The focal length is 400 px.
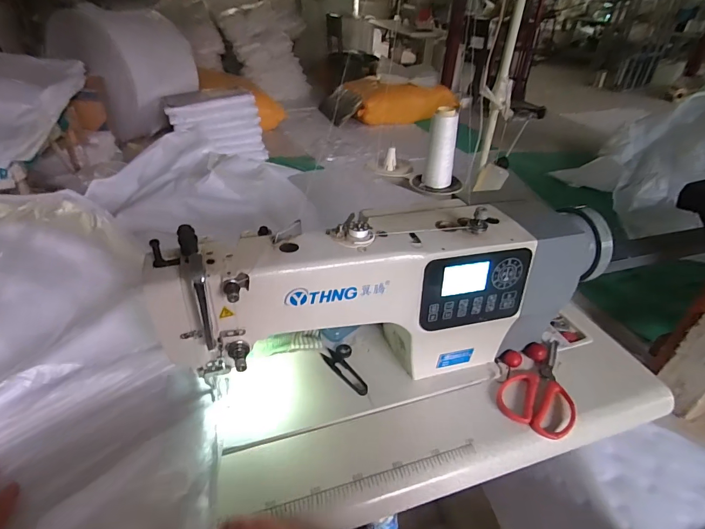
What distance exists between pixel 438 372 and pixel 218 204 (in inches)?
29.27

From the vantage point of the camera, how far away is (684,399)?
1475mm

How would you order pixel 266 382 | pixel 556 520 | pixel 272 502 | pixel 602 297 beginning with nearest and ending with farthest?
pixel 272 502 → pixel 266 382 → pixel 556 520 → pixel 602 297

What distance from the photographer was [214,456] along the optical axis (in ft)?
1.552

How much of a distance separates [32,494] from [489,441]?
0.542 metres

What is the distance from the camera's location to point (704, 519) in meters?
0.664

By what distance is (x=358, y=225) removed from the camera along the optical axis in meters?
0.472

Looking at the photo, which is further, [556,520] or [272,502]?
[556,520]

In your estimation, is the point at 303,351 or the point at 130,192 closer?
the point at 303,351

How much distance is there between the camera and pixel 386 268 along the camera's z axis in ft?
1.522

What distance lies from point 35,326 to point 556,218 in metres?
0.767

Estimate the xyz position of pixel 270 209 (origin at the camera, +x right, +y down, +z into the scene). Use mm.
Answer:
(-231, -155, 1127)

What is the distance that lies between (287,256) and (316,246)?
0.121ft

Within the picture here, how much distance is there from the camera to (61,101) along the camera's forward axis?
2198 millimetres

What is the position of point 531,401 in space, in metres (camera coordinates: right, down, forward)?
(0.256, 0.196, 0.576)

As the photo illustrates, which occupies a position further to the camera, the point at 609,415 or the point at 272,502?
the point at 609,415

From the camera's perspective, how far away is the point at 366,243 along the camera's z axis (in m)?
0.473

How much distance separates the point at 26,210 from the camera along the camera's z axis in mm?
636

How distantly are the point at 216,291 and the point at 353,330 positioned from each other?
0.970 feet

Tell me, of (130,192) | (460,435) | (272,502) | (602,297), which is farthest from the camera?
(602,297)

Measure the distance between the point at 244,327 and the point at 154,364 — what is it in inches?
8.64

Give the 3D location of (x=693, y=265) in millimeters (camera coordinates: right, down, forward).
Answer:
(1179, 5, 1389)

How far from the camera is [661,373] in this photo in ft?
4.986
